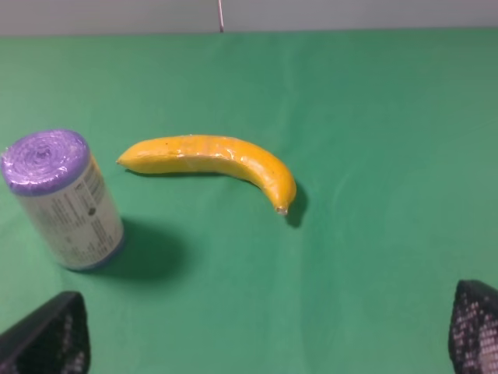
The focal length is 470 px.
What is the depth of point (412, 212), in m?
0.440
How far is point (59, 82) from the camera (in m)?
0.586
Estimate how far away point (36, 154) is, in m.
0.344
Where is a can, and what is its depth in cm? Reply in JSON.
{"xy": [63, 199], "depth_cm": 33.9}
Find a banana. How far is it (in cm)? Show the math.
Position in the image: (214, 160)
Opposite edges: (139, 142), (295, 187)
Size in pixels = √((295 - 139)² + (187 - 142)²) = 162 px
Actual size ≈ 16.5 cm
Distance = focal length × actual size / size in pixels = 470 × 16.5 / 162 = 47.9 cm
